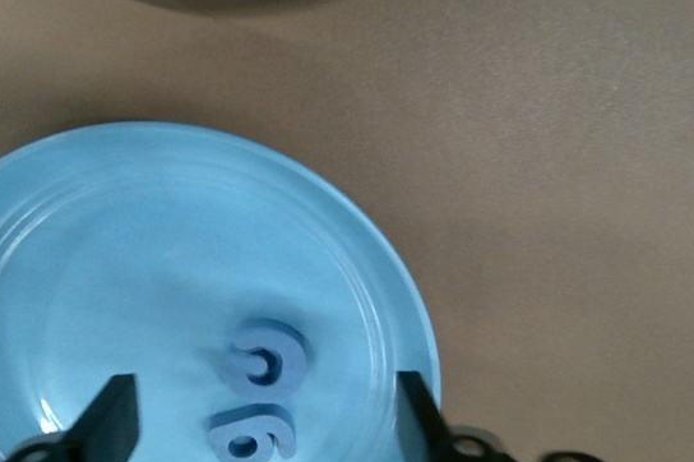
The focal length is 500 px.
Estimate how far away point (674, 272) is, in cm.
19.4
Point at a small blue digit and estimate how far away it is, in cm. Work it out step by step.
Location: (248, 433)
Opposite edges: (214, 447), (292, 425)
Apparent size = sqrt((292 - 214)**2 + (447 - 425)**2) = 81 px
Real size ~ 3.3 cm
Distance from the camera = focal length * real size / apparent size = 500 * 3.3 / 81 = 20.4 cm
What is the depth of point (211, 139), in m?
0.161
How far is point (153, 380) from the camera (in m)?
0.199
